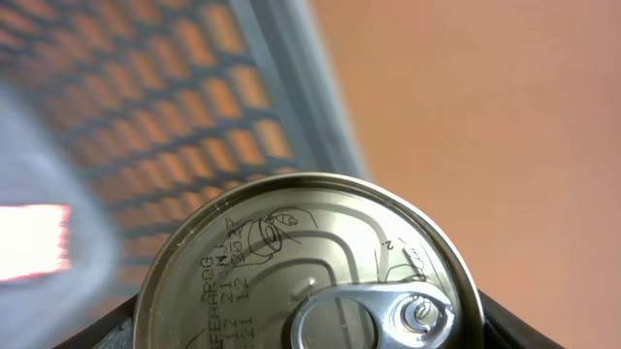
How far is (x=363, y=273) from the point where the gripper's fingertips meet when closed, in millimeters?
31

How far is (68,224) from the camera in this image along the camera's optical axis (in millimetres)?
273

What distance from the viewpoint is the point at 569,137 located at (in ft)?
1.274

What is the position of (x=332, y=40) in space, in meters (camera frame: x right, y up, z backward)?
(0.030, 0.189, -0.439)

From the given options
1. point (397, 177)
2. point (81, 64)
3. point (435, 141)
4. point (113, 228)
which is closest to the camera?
point (81, 64)

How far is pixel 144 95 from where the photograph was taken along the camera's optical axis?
0.701 feet

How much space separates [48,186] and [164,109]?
0.475ft

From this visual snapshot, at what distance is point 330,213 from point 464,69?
0.413m

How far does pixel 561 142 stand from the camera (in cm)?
39.4

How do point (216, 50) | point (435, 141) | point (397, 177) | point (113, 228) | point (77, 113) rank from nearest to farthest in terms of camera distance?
point (216, 50) < point (77, 113) < point (113, 228) < point (435, 141) < point (397, 177)

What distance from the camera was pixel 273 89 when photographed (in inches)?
7.31

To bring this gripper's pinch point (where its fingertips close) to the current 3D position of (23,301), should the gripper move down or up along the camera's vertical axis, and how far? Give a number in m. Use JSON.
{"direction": "down", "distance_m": 0.063}

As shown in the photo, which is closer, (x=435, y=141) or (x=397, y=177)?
(x=435, y=141)

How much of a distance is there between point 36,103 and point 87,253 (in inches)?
5.25

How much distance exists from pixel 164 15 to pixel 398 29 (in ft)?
1.035

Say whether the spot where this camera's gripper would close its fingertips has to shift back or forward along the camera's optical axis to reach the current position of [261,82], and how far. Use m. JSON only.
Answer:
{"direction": "forward", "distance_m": 0.091}

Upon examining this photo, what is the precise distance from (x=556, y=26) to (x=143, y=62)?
1.387 ft

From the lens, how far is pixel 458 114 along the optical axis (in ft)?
1.436

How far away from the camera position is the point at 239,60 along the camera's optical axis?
183 millimetres

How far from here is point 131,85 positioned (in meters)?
0.212

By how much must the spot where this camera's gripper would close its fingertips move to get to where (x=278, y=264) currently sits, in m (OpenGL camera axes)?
(-0.006, 0.014, 0.027)

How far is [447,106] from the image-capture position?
0.437 m

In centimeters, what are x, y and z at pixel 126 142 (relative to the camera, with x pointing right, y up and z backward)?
(-14.0, 2.5, -23.8)

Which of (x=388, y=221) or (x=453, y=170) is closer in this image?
(x=388, y=221)

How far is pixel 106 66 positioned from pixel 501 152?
0.459 m

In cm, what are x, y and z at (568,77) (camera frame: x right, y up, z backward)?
(30.1, 11.5, -36.4)

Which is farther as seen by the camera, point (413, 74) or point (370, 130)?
point (370, 130)
